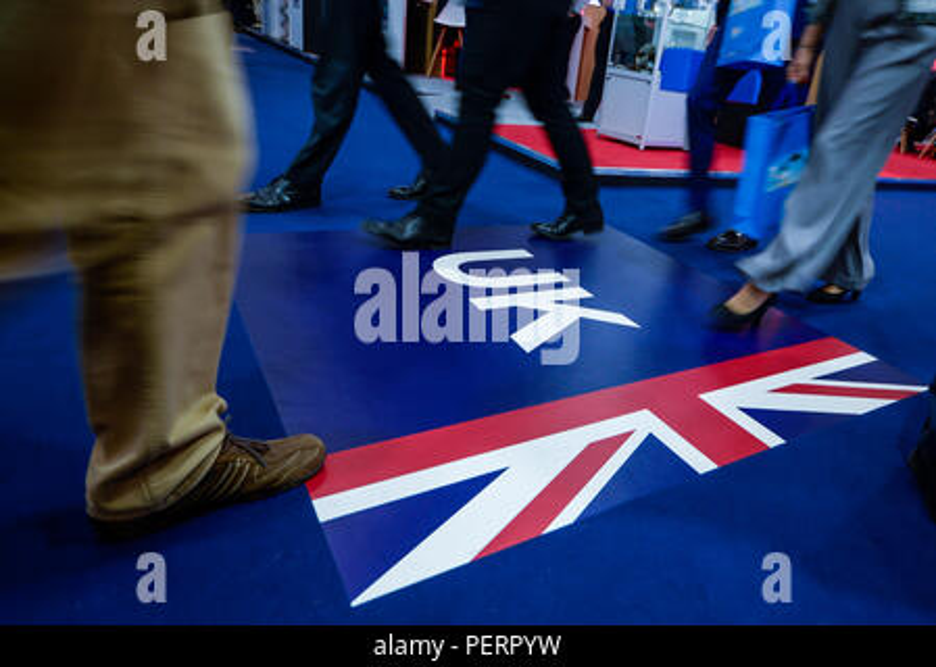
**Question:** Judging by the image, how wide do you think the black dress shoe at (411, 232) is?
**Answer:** Close to 9cm.

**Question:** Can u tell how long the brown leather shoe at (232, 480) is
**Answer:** close to 33cm

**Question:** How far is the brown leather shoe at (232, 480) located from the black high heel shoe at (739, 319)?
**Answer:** I'd say 112cm.

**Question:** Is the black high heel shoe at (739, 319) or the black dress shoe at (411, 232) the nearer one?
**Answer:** The black high heel shoe is nearer.

